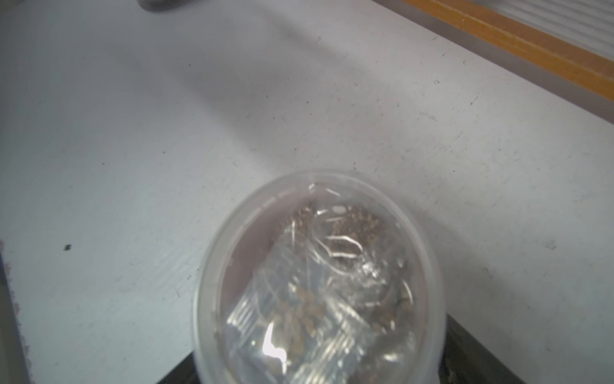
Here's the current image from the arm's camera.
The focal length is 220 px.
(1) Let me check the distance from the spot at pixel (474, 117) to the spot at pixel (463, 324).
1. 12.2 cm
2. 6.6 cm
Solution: 1. 12.2 cm
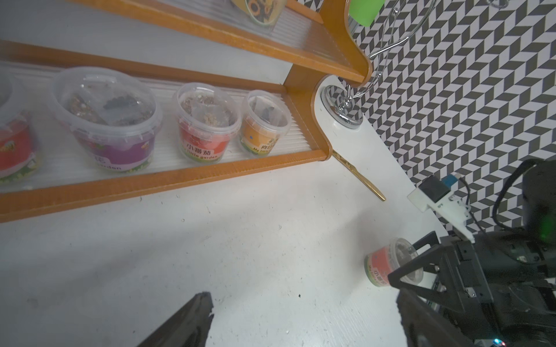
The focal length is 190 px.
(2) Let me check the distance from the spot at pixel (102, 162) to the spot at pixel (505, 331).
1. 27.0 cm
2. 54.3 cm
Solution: 2. 54.3 cm
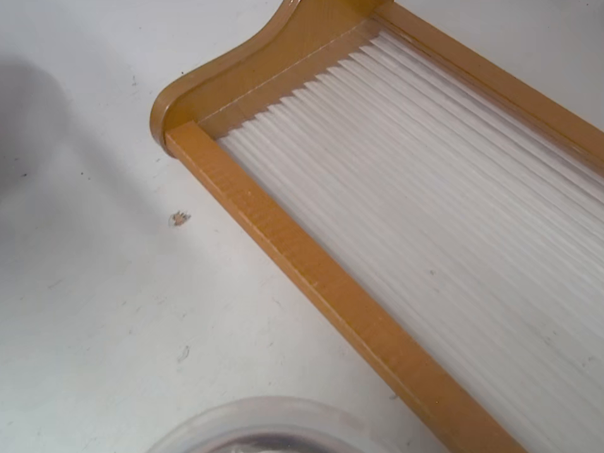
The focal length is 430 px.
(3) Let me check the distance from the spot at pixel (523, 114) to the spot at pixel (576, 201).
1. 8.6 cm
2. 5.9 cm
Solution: 2. 5.9 cm
